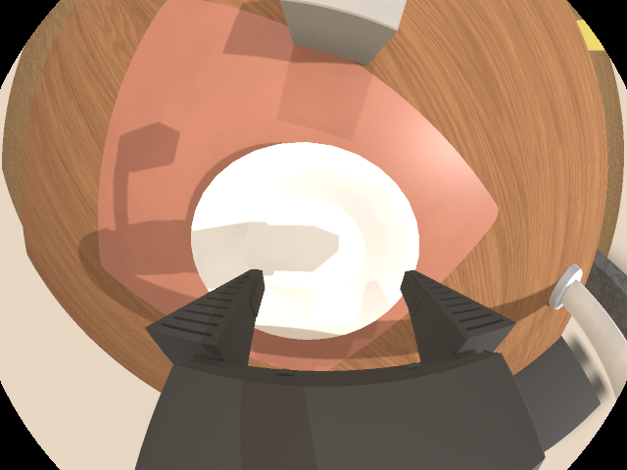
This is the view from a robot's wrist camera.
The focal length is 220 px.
Query: To line the tool tip up with the block at 343,25, do you move up or down in the image?
Result: up
Query: To line the tool tip up with the surface at 389,94, do you move up or down in the image?
Result: up
Query: To line the tool tip up with the surface at 416,27, do you move up or down in the image?
Result: up
Query: To line the tool tip up with the surface at 285,29, do you move up or down in the image?
Result: up
Query: Suppose you drive the end effector forward by 2 centimetres. Would you still come up short of the surface at 285,29?
Result: yes
Query: Tell me whether the jaws would still fall short of the plate at 308,237 once pushed 2 centimetres along their axis.
Result: yes
Query: Estimate how far the surface at 389,94 sits to the left or right of the gripper tips. Use cm. Just the number. Use signs: + is right.
Result: 3.4
